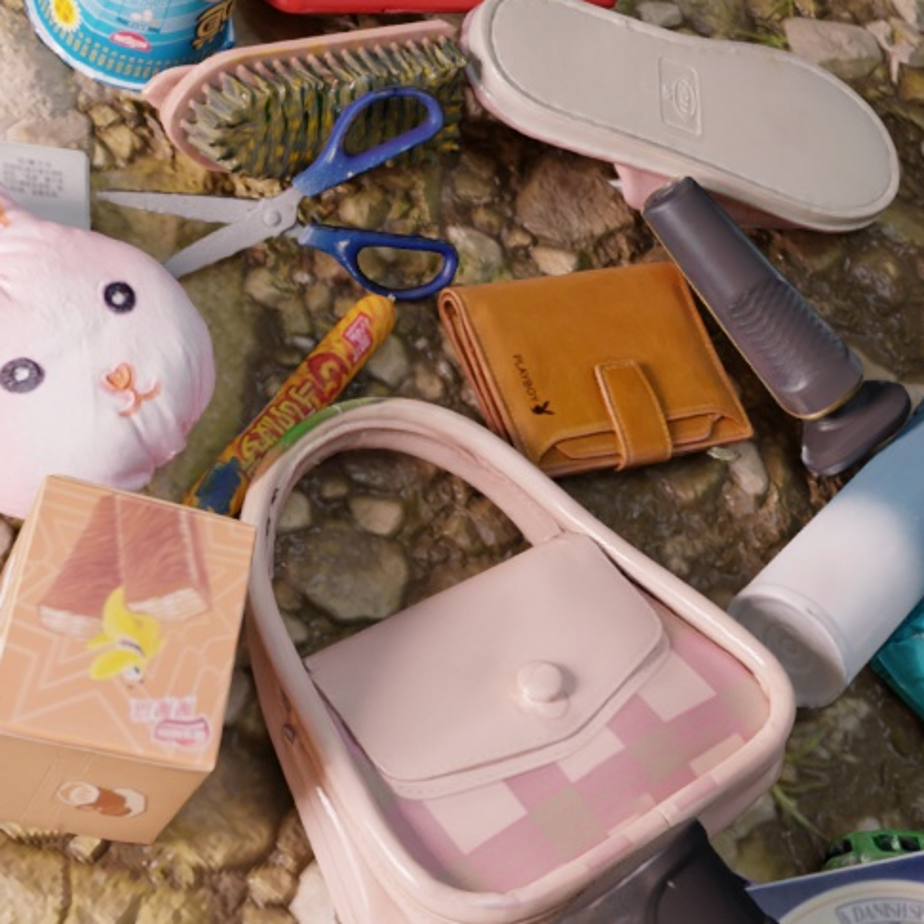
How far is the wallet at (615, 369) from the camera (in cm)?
82.5
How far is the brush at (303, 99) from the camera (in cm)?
81.2
